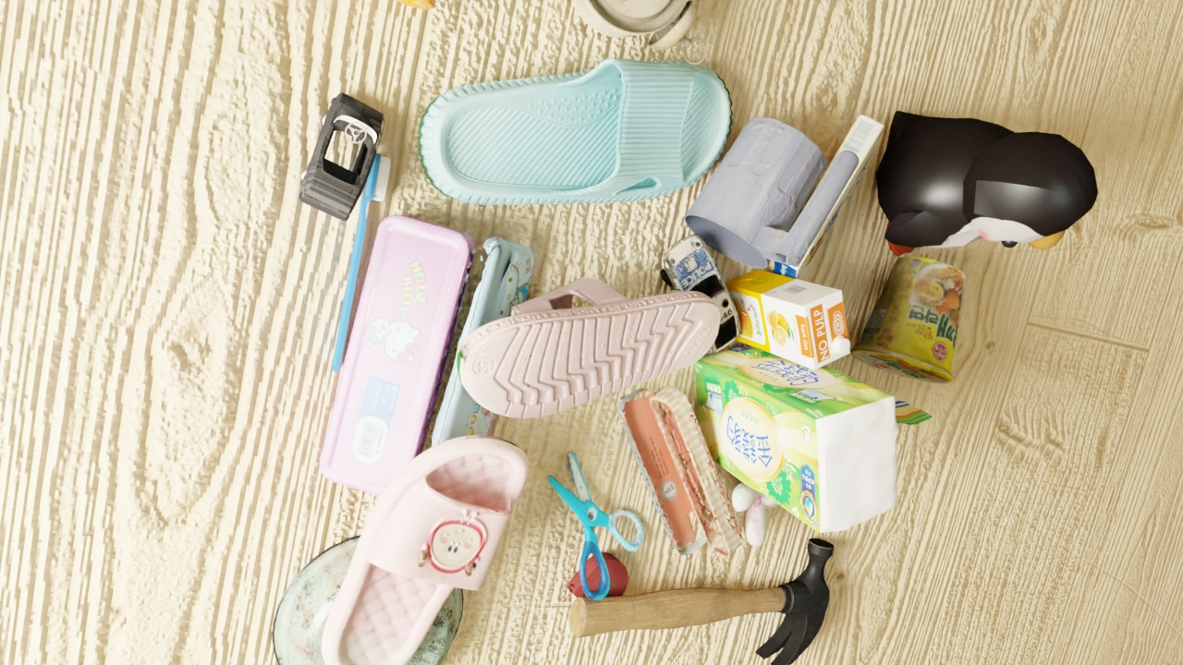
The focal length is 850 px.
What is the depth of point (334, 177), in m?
0.571
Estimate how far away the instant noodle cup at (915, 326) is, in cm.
84.8
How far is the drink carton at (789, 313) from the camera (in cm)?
75.2
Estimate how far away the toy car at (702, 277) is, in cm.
75.9
